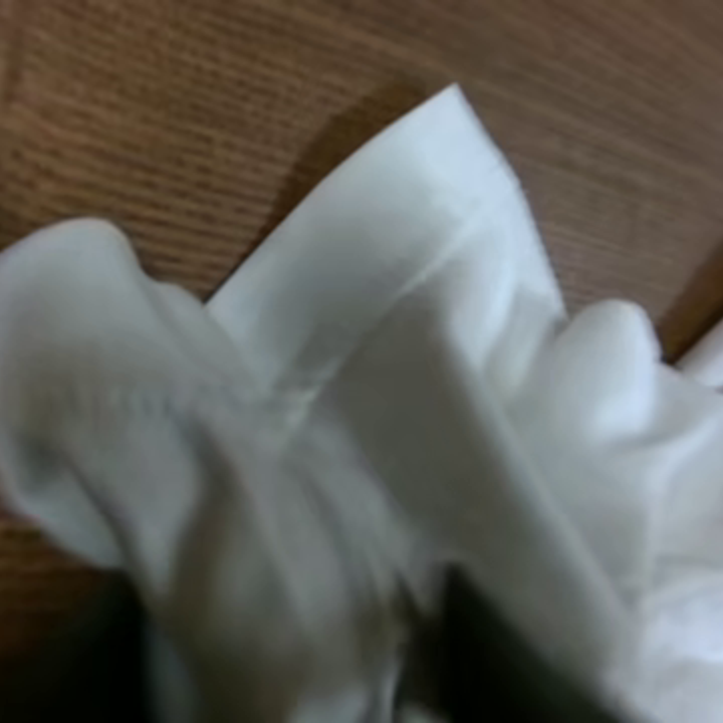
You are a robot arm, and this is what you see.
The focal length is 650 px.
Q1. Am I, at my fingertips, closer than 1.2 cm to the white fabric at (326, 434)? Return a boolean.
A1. false

